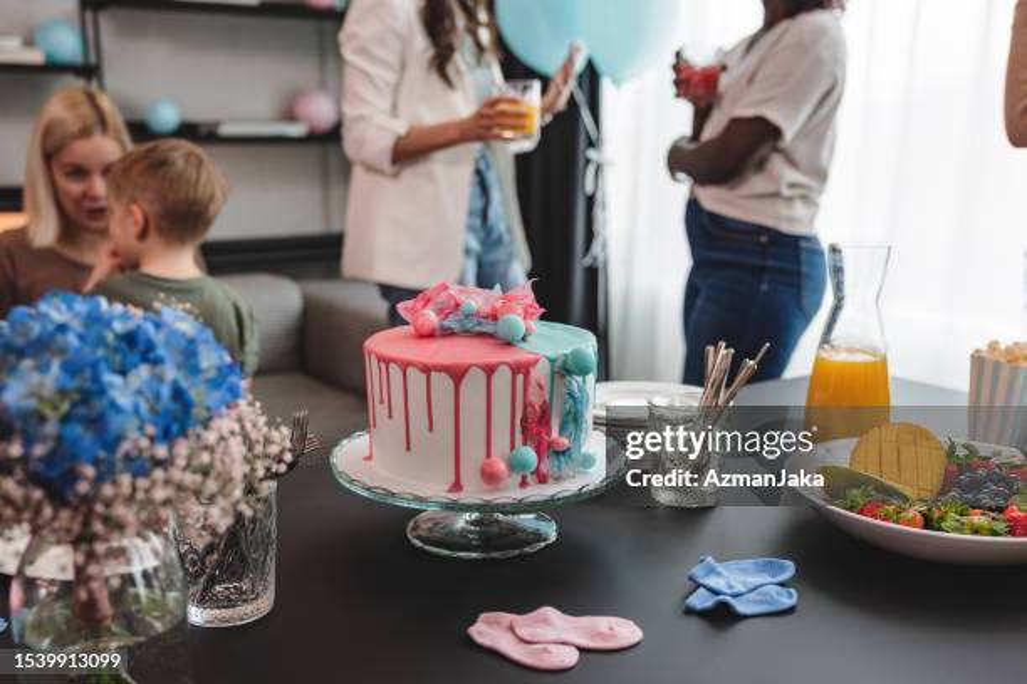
Could you tell me how long the glass carafe is in the real world, in metres? Round it. -> ~0.2 m
Could you tell me how long the glass cake stand is in the real world, in metres? Round it. -> ~0.3 m
Could you tell me how long the pink baby sock seen at (576, 629) is in the real world, in metres? Round it. -> ~0.1 m
Planning a pinch grasp on the birthday cake: how wide is it, in metres? Round it. -> ~0.2 m
Which is farther away in this picture, the glass carafe or the birthday cake? -> the glass carafe
